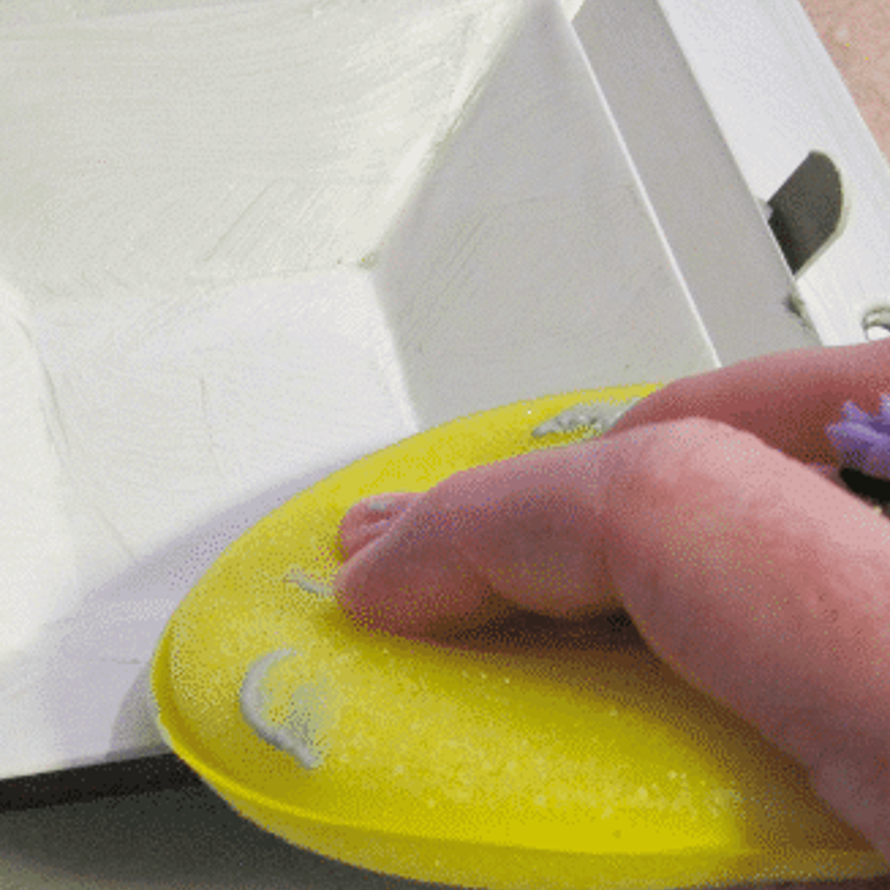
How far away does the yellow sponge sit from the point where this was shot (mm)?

Approximately 172 millimeters.

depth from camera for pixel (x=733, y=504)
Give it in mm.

Approximately 141 millimeters.

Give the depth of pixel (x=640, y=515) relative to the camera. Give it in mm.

Approximately 145 millimeters.

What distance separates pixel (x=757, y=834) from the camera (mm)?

Approximately 152 millimeters.

